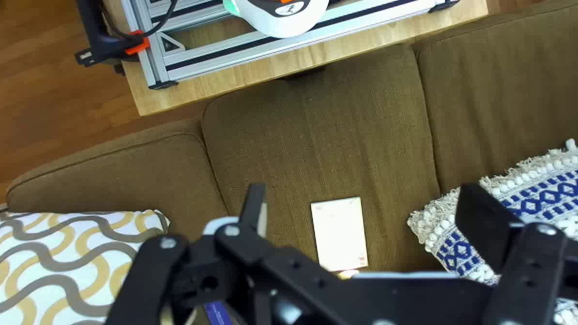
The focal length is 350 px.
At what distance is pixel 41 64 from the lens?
1423 mm

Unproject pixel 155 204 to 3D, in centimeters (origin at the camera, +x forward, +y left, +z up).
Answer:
(92.5, 34.6, -10.8)

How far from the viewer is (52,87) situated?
1.434 meters

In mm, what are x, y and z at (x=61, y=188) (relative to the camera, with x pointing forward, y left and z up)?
(929, 592, -68)

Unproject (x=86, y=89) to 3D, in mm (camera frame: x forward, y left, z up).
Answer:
(1427, 808, 294)

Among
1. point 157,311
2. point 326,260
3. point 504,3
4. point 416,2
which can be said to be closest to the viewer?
point 157,311

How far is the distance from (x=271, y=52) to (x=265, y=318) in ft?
1.760

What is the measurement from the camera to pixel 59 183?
0.928 metres

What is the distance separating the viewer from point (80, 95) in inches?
56.38

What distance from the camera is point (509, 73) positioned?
836 mm

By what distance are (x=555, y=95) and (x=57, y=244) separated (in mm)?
1187

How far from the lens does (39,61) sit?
1422mm

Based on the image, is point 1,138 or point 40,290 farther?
point 1,138

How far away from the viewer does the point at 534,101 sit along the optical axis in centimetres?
84.4

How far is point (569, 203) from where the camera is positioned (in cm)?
73.0

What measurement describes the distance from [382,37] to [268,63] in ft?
0.644

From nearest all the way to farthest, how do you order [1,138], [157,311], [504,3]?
[157,311] < [504,3] < [1,138]

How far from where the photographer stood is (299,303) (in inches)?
3.20

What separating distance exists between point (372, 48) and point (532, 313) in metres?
0.579

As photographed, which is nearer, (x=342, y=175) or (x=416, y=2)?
(x=416, y=2)

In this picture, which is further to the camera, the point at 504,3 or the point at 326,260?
the point at 504,3

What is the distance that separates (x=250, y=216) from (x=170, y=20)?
0.540m

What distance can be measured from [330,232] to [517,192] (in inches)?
17.00
